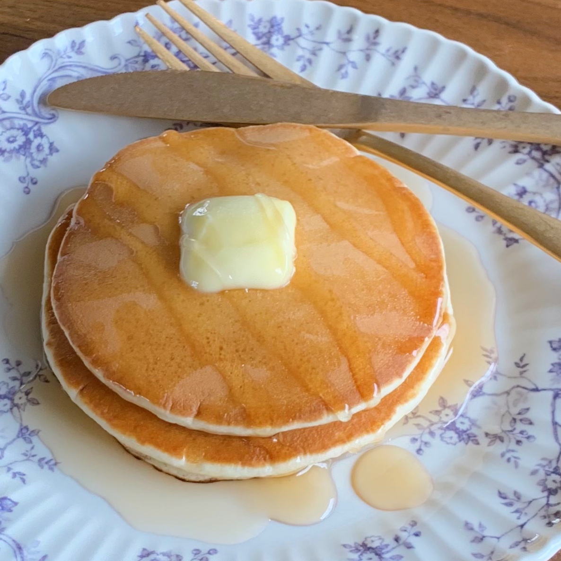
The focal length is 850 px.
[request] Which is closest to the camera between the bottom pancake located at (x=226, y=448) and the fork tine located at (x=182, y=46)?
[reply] Closer: the bottom pancake
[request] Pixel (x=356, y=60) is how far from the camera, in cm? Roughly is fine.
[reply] Estimated at 33 cm.
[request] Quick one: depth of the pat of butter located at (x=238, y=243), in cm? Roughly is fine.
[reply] Its depth is about 24 cm.
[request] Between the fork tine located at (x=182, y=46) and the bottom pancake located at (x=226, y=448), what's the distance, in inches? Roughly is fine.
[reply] Roughly 6 in.
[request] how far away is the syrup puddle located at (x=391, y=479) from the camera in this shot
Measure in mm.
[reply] Its depth is about 251 mm.
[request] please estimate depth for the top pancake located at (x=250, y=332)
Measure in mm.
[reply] Somewhere near 242 mm.
